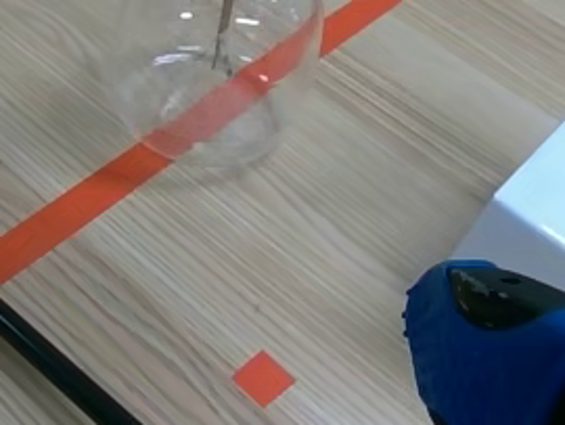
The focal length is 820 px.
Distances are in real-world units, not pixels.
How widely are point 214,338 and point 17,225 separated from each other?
101 millimetres

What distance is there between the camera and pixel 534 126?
46.4 centimetres

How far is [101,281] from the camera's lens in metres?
0.344

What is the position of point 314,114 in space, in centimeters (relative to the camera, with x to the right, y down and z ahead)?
(1.5, -5.0, 43.5)

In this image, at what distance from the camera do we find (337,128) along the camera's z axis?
17.01 inches

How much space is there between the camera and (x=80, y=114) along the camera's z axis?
0.399m

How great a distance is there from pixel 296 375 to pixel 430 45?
23.3 cm

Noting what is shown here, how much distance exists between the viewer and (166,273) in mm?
354

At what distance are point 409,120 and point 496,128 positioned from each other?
47 millimetres

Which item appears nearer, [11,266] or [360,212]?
[11,266]

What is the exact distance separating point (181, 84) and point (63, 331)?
4.57 inches

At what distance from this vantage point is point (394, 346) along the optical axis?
0.358 meters

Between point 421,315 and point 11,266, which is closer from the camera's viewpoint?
point 421,315

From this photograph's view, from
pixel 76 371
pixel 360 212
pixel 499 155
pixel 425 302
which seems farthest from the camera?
pixel 499 155

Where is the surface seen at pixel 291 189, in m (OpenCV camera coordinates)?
(0.003, -0.011, 0.400)

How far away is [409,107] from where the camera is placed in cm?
45.3

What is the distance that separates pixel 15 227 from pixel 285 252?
0.121 meters

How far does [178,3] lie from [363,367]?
0.169m

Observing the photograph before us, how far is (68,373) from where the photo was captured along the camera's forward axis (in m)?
0.302

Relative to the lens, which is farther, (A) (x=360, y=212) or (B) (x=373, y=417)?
(A) (x=360, y=212)

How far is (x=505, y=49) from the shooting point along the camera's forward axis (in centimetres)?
50.0

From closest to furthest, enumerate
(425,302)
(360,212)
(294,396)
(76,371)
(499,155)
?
(425,302) < (76,371) < (294,396) < (360,212) < (499,155)

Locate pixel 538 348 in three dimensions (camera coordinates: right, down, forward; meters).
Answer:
(0.027, 0.015, 0.092)
